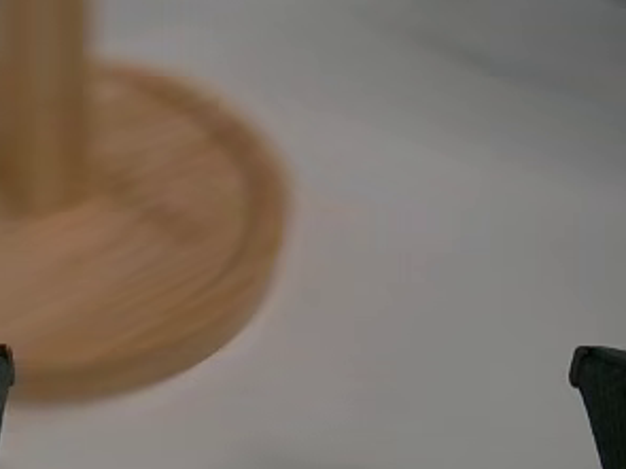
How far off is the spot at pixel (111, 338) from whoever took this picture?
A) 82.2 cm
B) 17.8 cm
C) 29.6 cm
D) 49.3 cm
B
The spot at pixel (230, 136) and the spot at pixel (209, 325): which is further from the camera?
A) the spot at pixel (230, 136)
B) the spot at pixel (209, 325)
A
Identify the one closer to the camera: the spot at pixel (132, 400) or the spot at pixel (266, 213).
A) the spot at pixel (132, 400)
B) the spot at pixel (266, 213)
A
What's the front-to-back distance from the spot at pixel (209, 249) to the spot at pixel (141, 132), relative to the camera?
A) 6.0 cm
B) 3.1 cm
B
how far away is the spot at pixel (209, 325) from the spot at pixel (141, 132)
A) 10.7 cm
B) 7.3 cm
B
